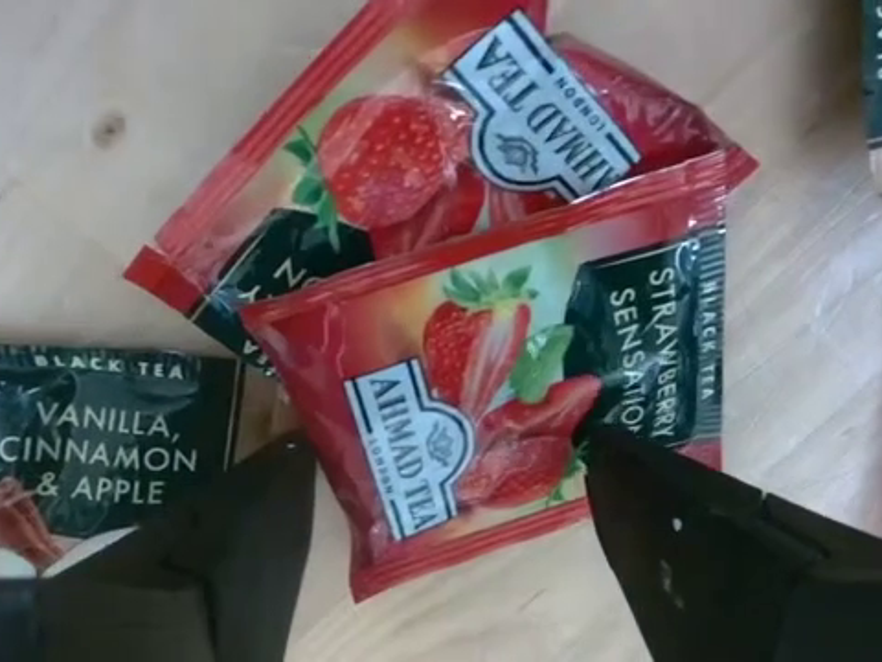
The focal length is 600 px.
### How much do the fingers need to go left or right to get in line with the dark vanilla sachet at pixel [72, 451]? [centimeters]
Best guess: 5.8 centimeters left.

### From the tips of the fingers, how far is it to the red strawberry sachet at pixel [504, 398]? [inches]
It's 0.8 inches.

